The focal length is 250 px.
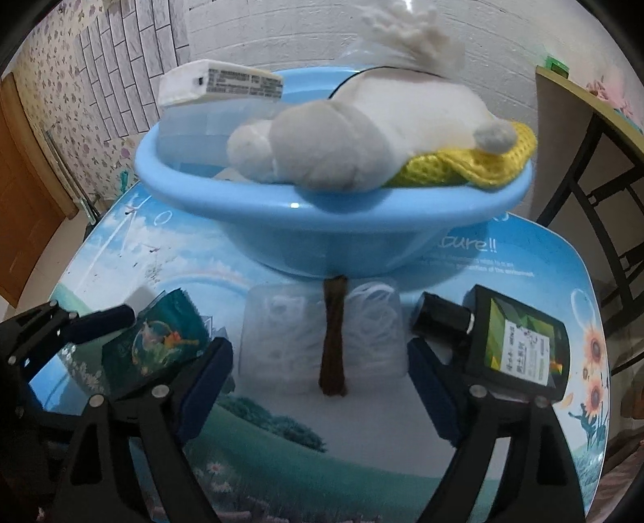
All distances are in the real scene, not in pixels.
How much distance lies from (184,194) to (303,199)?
40 mm

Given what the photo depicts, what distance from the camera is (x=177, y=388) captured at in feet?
0.22

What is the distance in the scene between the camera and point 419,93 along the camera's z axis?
0.204ft

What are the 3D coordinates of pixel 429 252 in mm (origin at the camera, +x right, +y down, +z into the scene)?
(81, -7, 176)

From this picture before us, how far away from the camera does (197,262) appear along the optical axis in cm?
17.4

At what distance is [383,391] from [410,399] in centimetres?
1.6

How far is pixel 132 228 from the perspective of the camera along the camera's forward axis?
20.6 cm

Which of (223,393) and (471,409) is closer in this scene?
(471,409)

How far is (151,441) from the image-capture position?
0.04m

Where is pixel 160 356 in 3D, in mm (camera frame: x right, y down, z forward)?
(-96, 55, 118)

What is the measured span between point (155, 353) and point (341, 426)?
115mm

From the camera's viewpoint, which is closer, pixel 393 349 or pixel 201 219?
pixel 393 349

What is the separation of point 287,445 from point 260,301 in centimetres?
7.8

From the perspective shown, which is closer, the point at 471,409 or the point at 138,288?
the point at 471,409

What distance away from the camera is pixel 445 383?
0.07 meters

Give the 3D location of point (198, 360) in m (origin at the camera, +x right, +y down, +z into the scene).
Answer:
(-0.050, 0.040, 0.087)

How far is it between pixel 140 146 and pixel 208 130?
0.06 metres

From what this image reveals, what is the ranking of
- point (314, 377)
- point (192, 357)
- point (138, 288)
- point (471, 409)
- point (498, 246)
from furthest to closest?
point (498, 246)
point (138, 288)
point (192, 357)
point (314, 377)
point (471, 409)

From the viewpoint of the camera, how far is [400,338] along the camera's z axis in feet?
0.35

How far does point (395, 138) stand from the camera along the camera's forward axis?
0.213 ft

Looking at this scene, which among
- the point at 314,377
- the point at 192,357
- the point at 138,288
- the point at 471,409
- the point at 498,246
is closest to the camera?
the point at 471,409

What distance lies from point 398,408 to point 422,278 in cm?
8.8

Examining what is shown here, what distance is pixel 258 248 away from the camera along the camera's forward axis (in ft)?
0.42
